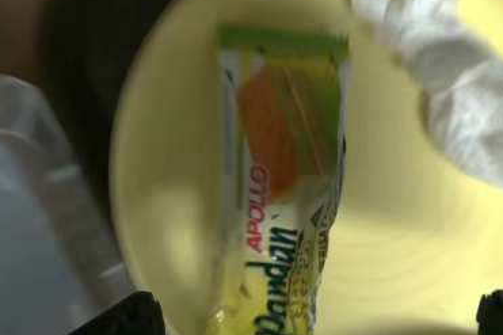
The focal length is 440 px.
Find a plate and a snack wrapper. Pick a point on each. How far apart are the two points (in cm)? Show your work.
Plate: at (442, 239), depth ≈ 17.4 cm
Snack wrapper: at (282, 69), depth ≈ 16.9 cm
Difference in the image plane ≈ 9.1 cm
Depth difference = 17.4 - 16.9 = 0.5 cm
Distance = √(difference in the image plane² + depth difference²) = √(9.1² + 0.5²) = 9.1 cm
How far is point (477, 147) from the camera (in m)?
0.156
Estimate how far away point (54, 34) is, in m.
0.185
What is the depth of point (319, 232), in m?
0.168
